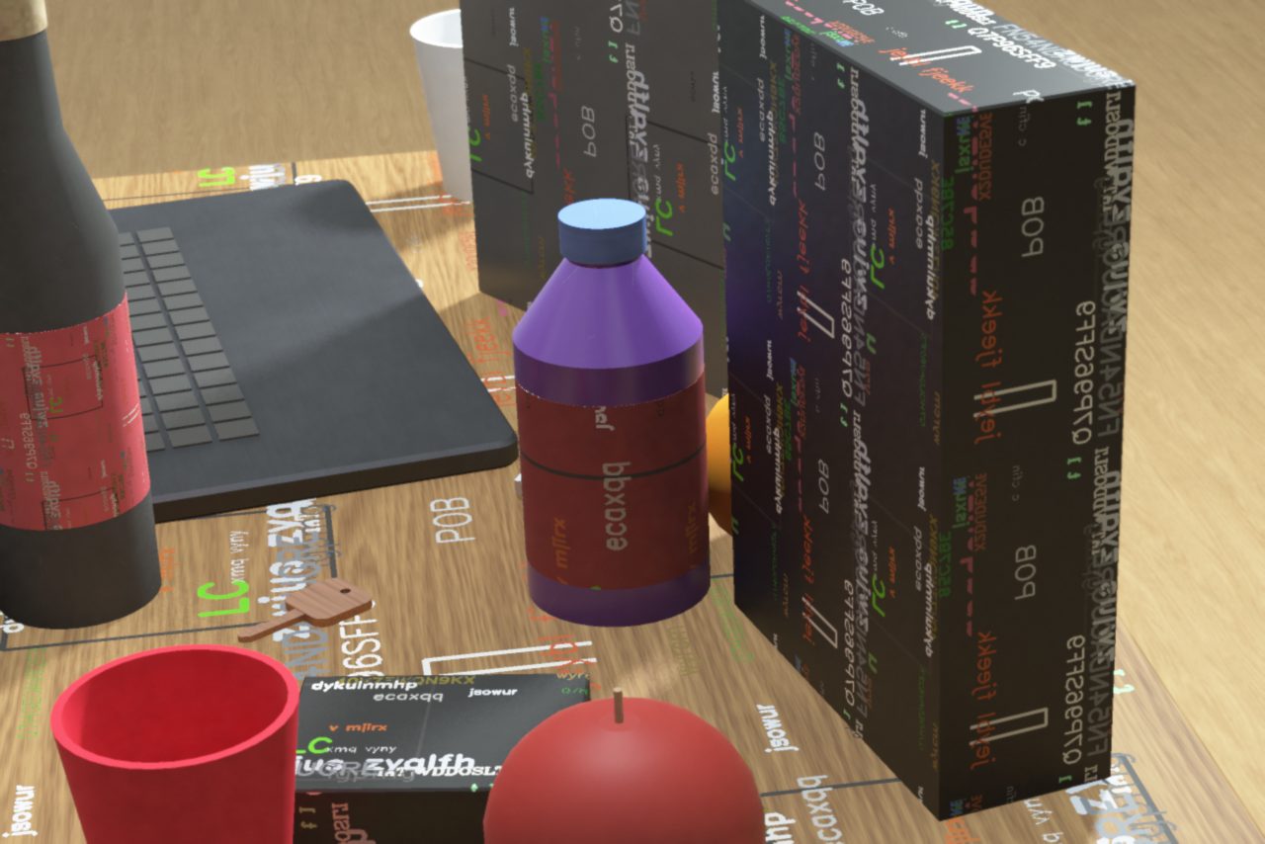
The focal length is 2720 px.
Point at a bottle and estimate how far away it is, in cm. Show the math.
Location: (612, 430)
Edge pixels: (599, 200), (623, 625)
Apparent span = √((623 - 599)² + (625 - 200)²) = 426 px
True span ≈ 15.0 cm
Depth = focal length × true span / apparent span = 2720 × 15.0 / 426 = 95.8 cm
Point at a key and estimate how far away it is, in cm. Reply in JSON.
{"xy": [315, 608], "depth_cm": 97.7}
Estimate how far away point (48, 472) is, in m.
0.952
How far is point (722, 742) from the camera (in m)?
0.764
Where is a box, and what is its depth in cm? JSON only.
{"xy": [412, 752], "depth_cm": 83.4}
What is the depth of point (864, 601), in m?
0.860
